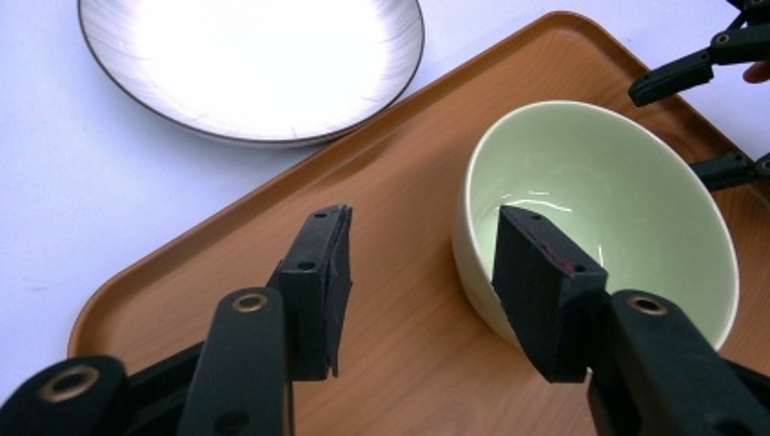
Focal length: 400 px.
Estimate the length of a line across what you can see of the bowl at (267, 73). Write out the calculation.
Physical size: about 15.4 cm
Edges: (108, 73), (413, 73)
Apparent size = 413 - 108 = 305 px
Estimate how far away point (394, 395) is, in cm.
18.2
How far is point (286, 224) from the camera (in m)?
0.202
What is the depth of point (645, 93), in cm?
23.3
